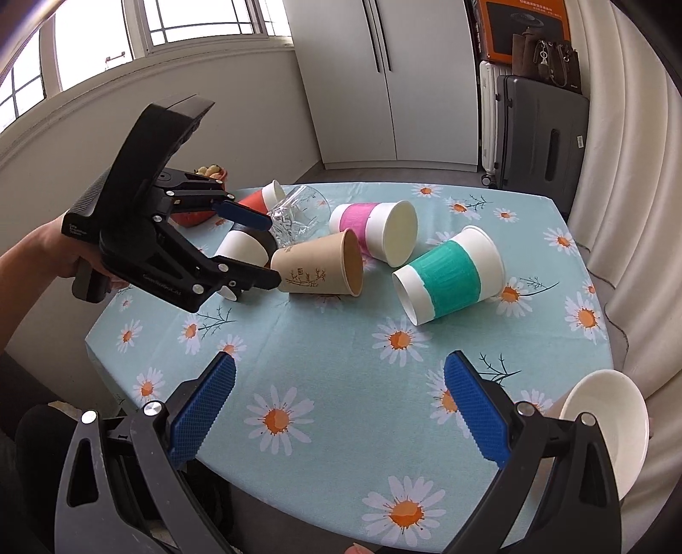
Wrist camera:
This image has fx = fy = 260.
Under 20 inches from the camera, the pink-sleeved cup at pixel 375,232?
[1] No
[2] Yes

2

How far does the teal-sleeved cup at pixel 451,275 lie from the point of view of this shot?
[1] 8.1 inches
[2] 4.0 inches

1

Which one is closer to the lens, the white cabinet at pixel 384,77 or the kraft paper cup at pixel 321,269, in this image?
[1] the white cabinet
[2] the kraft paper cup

2

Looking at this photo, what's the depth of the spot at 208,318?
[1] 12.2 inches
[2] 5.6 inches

1

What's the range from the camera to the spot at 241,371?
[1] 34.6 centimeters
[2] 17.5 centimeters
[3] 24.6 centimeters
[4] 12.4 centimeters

3

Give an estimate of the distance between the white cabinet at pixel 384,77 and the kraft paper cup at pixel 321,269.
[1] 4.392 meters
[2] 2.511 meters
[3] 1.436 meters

3

